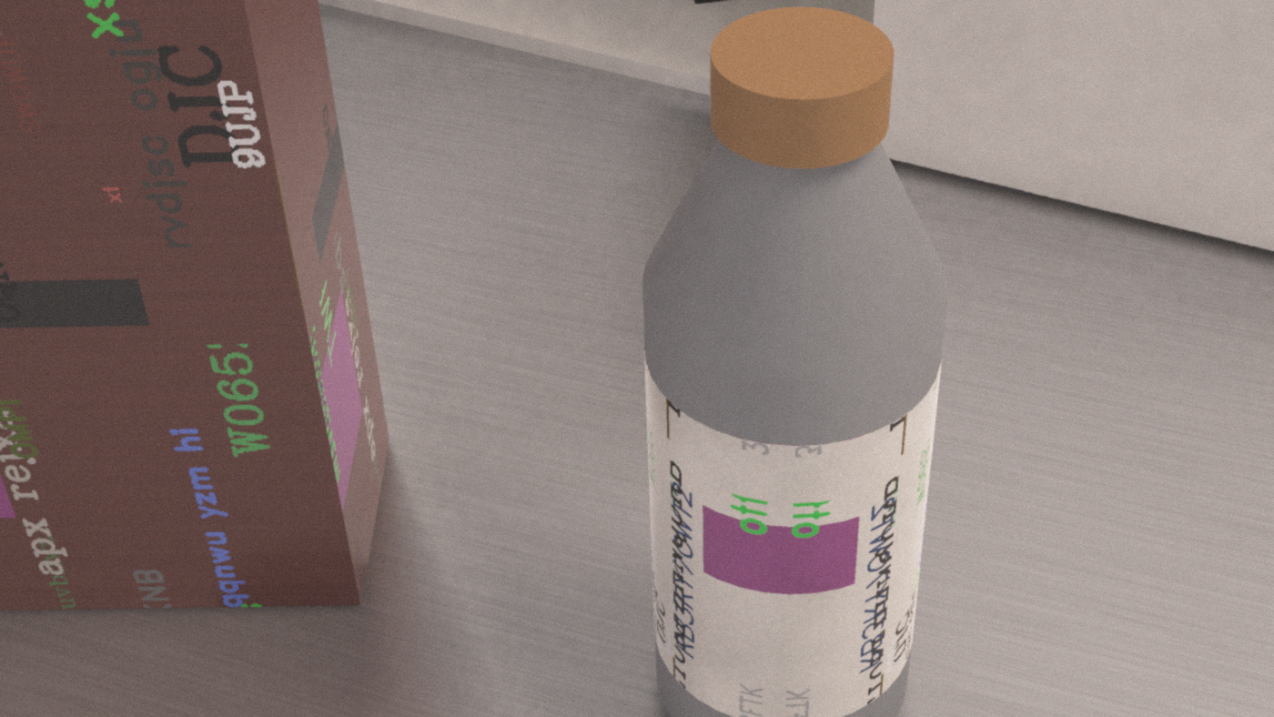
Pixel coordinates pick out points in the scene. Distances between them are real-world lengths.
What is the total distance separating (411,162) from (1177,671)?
0.281m

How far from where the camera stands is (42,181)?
1.081 feet

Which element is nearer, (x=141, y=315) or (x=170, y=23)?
(x=170, y=23)

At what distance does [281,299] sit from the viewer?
1.139 ft

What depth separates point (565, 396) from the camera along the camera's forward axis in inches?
18.09

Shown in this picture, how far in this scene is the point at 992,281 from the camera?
0.491 meters

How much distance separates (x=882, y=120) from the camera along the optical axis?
287mm

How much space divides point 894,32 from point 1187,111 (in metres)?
0.085

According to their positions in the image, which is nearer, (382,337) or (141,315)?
(141,315)

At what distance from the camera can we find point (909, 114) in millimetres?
523

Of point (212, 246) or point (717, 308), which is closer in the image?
point (717, 308)

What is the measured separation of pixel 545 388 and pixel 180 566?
110 millimetres

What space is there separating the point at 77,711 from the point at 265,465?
69mm

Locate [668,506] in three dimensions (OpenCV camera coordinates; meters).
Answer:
(0.006, 0.028, 0.335)

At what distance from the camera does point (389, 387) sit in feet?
1.523

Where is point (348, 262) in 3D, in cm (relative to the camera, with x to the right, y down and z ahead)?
(-6.5, -2.2, 39.6)

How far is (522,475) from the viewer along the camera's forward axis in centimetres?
43.7
